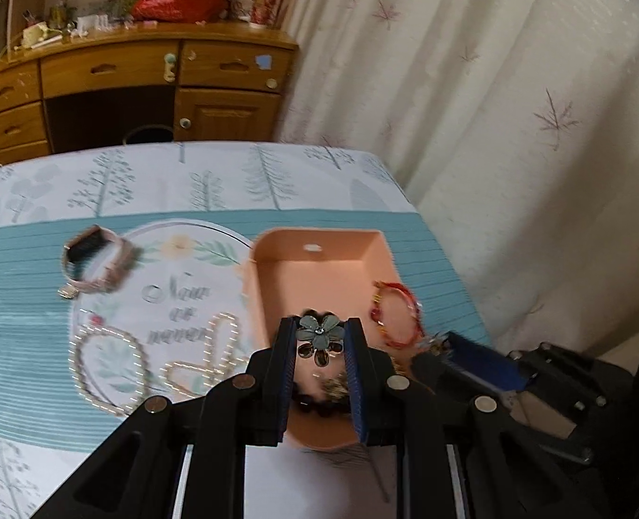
Q: For the tray at <317, 237> and the surface at <215, 148>, which is farther from the camera?
A: surface at <215, 148>
Q: Please compute the straight-line distance between the surface at <341, 152> and the tray at <317, 237>. Measure in mm. Just the number.
A: 246
Q: Is it the surface at <186, 386> or the surface at <250, 242> that's farther from the camera?
A: surface at <250, 242>
Q: Distance of the surface at <129, 401> from the lens, in mm? Just the number.
A: 161
Q: Is the distance from the camera to the surface at <302, 296> smaller than the distance from the camera to the surface at <341, 152>? (yes/no)
A: yes
Q: Tell me the distance from the camera to the surface at <261, 288>. Measure in mm. Just the number.
A: 251
